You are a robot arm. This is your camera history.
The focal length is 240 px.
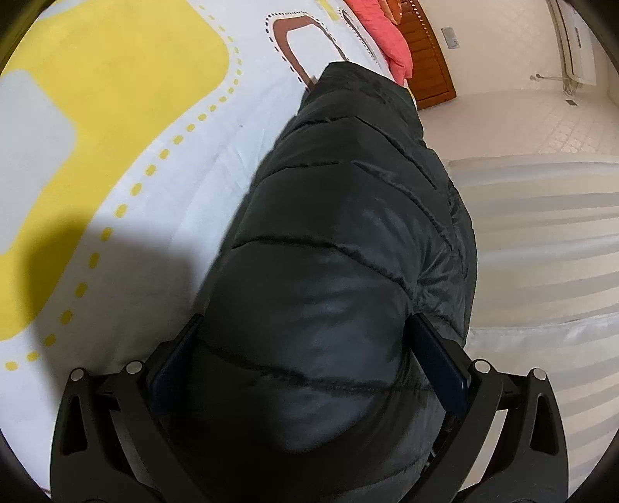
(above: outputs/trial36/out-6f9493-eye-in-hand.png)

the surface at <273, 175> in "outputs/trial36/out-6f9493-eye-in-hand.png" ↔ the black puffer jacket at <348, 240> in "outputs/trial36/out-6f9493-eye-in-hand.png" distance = 2.1 inches
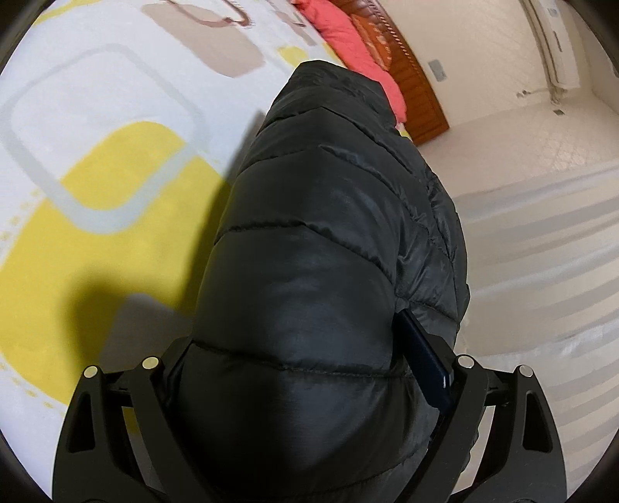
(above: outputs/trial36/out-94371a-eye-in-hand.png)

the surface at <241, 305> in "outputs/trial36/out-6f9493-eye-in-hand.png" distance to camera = 3.2 inches
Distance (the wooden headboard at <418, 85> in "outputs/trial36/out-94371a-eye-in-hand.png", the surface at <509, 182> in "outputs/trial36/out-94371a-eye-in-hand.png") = 36.2 inches
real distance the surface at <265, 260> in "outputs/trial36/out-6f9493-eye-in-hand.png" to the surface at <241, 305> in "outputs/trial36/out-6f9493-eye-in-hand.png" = 0.7 inches
